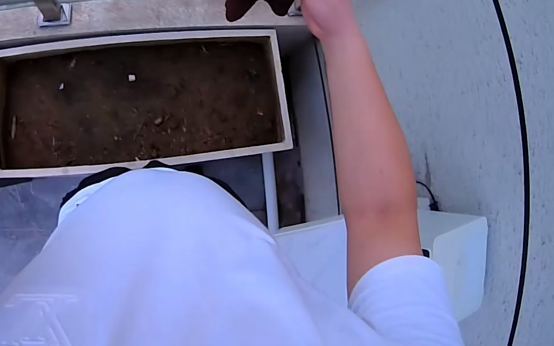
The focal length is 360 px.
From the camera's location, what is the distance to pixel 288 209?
1671 mm

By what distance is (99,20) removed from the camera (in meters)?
0.95

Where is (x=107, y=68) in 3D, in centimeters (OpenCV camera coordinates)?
(-59.5, -36.0, 111.0)

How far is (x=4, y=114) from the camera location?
3.204ft

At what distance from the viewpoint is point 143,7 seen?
98.7 centimetres

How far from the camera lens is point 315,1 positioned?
38.2 centimetres

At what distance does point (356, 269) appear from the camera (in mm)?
396

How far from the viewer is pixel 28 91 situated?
1026 millimetres

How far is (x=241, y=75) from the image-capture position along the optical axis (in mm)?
1272

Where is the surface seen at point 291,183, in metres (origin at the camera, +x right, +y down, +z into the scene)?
(0.070, 0.053, 1.696)

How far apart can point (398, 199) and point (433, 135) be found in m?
0.55

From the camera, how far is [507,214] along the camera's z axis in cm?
67.3

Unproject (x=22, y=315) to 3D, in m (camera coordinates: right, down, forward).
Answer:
(-0.176, 0.118, 0.197)

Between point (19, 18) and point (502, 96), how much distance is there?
4.609 ft
